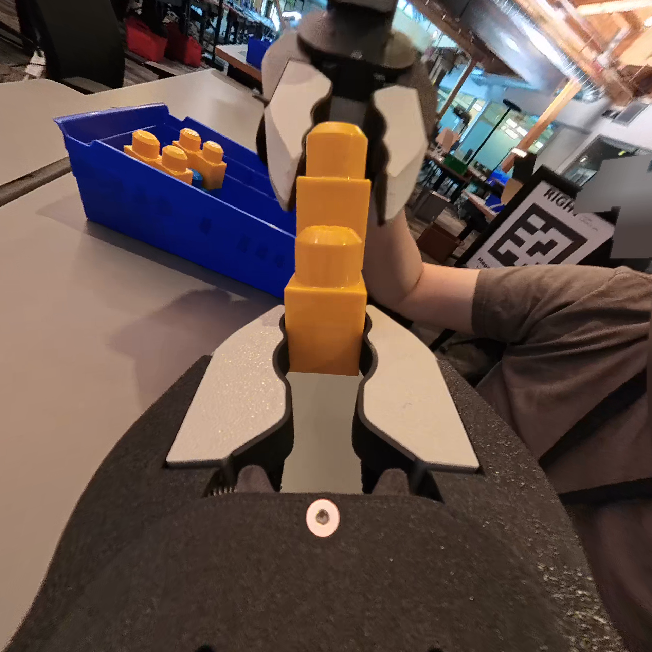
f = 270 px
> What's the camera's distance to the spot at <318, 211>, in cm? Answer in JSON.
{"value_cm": 10.8}
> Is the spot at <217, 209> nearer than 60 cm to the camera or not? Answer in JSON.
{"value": true}
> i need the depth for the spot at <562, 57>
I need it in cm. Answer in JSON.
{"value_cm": 430.8}
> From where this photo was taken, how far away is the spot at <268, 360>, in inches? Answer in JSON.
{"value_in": 3.6}
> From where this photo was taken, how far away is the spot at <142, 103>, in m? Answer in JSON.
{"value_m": 0.708}
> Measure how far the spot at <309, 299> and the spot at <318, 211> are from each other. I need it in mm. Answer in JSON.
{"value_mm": 36}
